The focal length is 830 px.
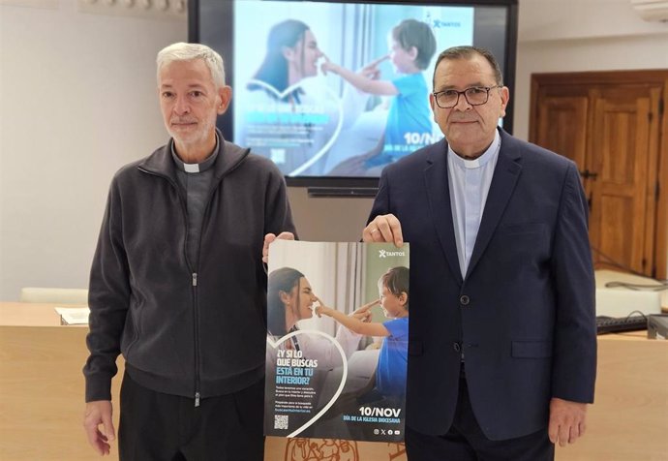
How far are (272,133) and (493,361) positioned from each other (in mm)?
3345

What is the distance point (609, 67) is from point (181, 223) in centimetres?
508

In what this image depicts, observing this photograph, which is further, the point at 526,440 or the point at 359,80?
the point at 359,80

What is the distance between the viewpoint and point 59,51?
5059 mm

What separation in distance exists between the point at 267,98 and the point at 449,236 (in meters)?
3.26

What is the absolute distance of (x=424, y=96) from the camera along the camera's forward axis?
5148 millimetres

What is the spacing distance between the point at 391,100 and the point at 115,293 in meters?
3.29

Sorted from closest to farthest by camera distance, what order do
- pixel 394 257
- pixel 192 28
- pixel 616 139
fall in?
pixel 394 257 → pixel 192 28 → pixel 616 139

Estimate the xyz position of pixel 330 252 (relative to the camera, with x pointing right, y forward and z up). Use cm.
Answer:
(-1, 200, -5)

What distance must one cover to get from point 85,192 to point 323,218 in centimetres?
156

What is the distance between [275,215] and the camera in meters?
2.13

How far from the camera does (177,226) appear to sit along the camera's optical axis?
2.07 meters

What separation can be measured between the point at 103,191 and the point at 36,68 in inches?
33.2

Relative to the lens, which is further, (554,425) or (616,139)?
(616,139)

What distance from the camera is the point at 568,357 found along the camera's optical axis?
6.47 ft

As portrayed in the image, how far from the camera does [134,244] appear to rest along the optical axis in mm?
2084

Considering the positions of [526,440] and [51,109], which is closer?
[526,440]

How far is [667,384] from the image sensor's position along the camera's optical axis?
9.32ft

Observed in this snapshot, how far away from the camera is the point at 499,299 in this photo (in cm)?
198

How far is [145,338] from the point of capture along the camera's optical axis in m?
2.09

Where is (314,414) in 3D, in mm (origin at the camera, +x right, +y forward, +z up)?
(-47, 1981, -438)

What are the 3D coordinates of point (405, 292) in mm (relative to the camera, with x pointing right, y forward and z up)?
(169, 1972, -148)

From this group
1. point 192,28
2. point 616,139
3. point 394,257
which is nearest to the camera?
point 394,257
